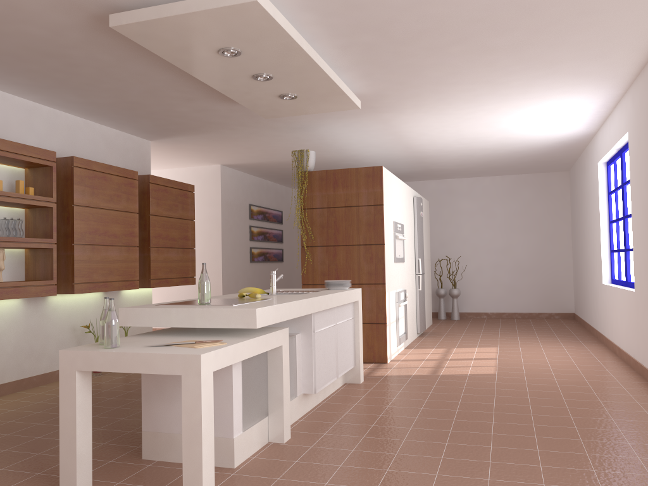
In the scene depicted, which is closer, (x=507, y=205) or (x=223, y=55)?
(x=223, y=55)

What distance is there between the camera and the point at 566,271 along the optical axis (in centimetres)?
950

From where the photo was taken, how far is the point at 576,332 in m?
7.69

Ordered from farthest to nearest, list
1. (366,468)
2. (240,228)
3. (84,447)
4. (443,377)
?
1. (240,228)
2. (443,377)
3. (366,468)
4. (84,447)

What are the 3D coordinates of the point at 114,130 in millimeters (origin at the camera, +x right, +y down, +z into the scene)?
(-2232, -1202, 5972)

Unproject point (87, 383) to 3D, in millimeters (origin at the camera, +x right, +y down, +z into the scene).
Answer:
(-1102, 652, 2609)

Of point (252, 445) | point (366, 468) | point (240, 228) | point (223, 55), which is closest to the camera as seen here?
point (366, 468)

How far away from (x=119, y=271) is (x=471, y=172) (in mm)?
6172

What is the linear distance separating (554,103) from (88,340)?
16.6 ft

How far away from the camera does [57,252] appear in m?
4.91

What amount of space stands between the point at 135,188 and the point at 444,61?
329 centimetres

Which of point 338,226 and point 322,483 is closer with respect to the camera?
point 322,483

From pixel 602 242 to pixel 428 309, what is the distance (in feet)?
9.36

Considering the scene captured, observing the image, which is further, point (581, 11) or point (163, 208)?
point (163, 208)

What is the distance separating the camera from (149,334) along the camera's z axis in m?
3.11

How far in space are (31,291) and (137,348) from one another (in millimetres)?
2322

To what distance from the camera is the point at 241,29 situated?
10.5ft

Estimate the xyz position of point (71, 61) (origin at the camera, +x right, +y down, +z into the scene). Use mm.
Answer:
(-1803, -1296, 4012)

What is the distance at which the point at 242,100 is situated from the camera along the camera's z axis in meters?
4.57

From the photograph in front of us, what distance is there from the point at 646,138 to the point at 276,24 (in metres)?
3.10

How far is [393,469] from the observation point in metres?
2.75

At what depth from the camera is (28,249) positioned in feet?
15.4

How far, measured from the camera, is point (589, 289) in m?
7.68
